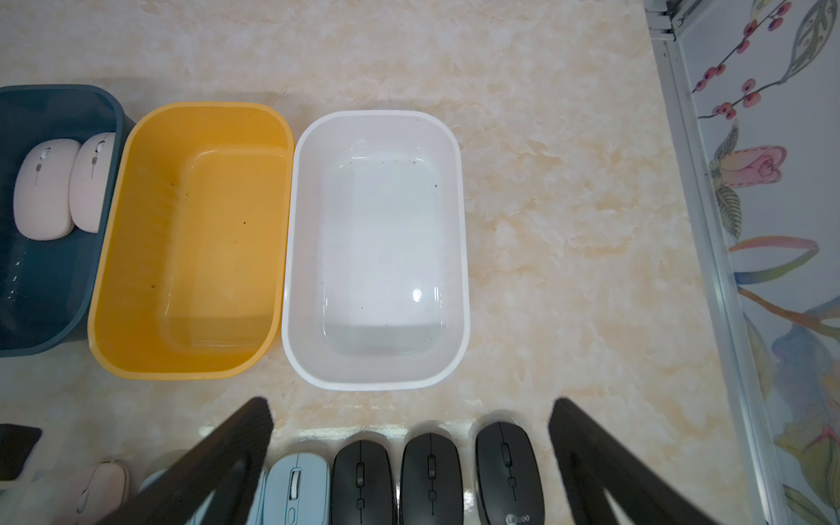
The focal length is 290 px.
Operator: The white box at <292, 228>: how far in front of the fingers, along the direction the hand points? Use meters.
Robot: 0.186m in the pointing direction.
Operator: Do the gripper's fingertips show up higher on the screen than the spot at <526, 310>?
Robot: No.
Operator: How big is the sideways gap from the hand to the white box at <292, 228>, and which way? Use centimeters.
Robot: Should be 11.1cm left.
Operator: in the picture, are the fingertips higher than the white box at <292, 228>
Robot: No.
